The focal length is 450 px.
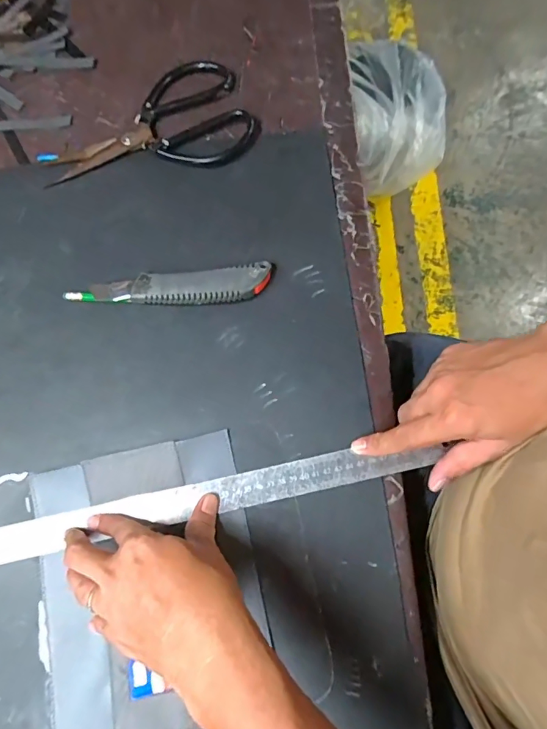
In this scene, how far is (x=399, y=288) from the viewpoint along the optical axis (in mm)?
1262

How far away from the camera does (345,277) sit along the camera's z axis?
427 mm

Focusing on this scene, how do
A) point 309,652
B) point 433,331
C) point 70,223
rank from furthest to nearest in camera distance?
point 433,331, point 70,223, point 309,652

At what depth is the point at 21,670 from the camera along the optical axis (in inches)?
14.03

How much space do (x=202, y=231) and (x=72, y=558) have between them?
30.8 centimetres

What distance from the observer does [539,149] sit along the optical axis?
1365mm

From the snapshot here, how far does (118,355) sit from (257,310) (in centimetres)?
13.7

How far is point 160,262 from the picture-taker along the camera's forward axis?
0.437 m

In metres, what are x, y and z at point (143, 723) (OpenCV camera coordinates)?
(-0.099, 0.272, 0.338)

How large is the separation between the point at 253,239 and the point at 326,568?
30.6 centimetres

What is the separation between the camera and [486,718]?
1.212 feet

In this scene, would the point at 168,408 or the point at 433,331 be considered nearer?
the point at 168,408

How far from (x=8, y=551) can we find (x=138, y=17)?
57.8 centimetres

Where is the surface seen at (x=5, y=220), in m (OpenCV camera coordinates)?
(-0.275, -0.148, 0.459)

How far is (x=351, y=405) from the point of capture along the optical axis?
0.395 m

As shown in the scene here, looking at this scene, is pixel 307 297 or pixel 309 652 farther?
pixel 307 297

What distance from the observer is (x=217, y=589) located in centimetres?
27.6

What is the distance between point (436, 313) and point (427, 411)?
0.972 meters

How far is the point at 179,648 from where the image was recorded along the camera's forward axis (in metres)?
0.259

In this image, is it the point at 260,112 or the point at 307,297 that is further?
the point at 260,112

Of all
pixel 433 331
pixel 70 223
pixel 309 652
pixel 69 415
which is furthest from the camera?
pixel 433 331

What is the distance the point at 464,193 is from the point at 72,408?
4.302ft

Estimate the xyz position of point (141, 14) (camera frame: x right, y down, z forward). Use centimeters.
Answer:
(-15.2, -40.3, 51.4)
